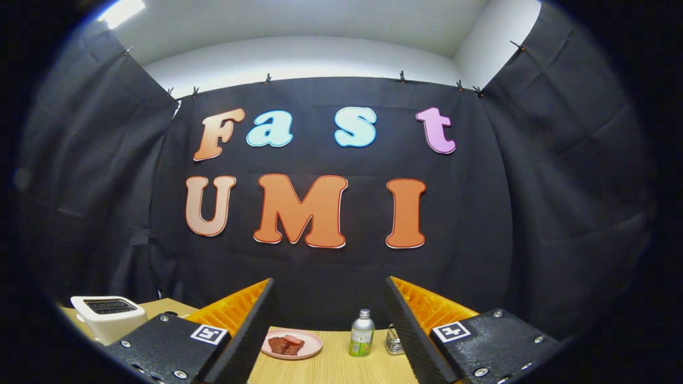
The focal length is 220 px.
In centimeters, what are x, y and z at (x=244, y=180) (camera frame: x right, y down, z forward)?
(-45.2, -6.2, 94.8)

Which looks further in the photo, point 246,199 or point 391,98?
point 391,98

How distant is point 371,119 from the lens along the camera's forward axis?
1.06m

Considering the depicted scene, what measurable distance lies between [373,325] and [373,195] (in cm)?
57.9

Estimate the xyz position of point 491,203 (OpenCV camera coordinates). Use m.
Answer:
(0.714, 0.063, 0.854)

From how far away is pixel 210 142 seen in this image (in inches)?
41.38

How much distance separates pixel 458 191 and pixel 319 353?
933 millimetres

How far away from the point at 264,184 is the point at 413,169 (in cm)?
67.2

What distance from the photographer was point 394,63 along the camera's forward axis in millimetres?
2023

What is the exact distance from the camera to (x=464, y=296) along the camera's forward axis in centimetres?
72.4

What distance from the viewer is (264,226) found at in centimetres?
85.6

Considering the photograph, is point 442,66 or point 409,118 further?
point 442,66

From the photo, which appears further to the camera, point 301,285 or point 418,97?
point 418,97

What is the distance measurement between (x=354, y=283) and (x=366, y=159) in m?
0.61

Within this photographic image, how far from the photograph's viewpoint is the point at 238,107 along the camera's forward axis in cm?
114.2

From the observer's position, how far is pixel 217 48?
199.4 centimetres

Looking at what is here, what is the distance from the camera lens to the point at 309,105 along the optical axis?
112.0 cm
